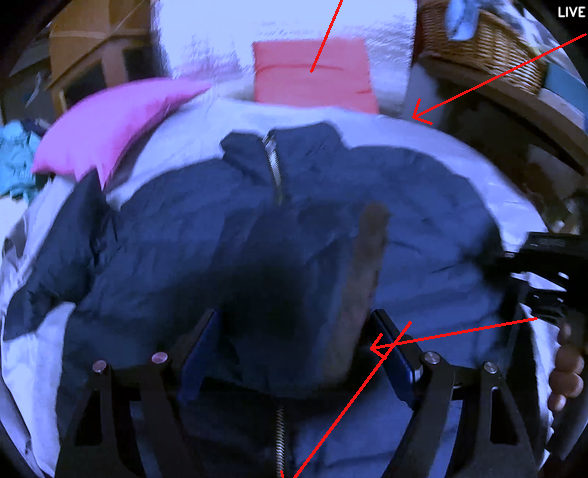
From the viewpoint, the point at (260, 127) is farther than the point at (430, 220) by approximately 0.242 meters.
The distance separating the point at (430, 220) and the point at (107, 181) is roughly 0.480 meters.
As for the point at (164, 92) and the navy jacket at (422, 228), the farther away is the point at (164, 92).
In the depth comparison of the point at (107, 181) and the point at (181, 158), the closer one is the point at (107, 181).
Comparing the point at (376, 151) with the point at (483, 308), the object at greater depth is the point at (376, 151).
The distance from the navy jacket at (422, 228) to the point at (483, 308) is 0.101 meters.
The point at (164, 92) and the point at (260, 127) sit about 0.240 meters from each other.
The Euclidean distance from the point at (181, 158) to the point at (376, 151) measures 0.352 meters.
